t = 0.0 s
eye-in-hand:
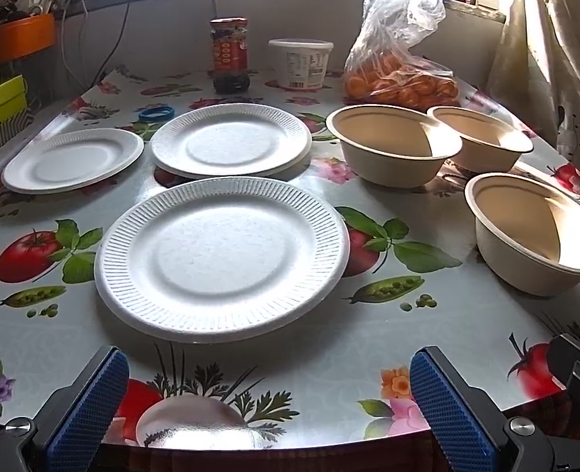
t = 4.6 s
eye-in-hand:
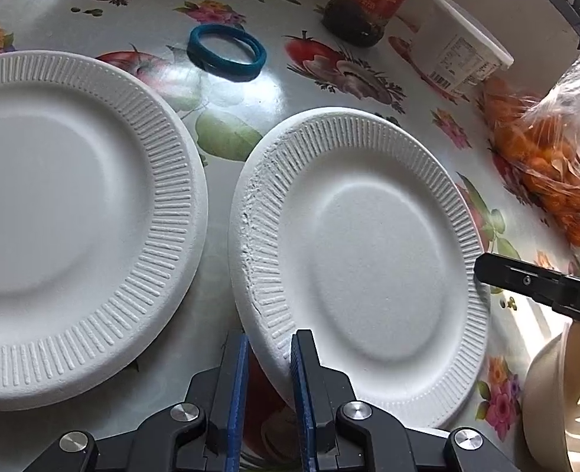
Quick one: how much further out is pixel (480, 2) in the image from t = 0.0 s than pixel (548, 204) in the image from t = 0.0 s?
By about 47 centimetres.

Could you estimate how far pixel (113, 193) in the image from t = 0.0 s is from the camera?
Looks like 32 centimetres.

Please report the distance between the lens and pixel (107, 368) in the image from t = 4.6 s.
Looks like 11 centimetres.

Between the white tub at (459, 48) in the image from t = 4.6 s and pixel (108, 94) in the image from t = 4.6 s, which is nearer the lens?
Looks like pixel (108, 94) in the image from t = 4.6 s.

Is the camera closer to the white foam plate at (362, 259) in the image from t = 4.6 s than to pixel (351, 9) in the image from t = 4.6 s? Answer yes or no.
yes

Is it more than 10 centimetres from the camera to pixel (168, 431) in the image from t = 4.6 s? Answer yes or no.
no

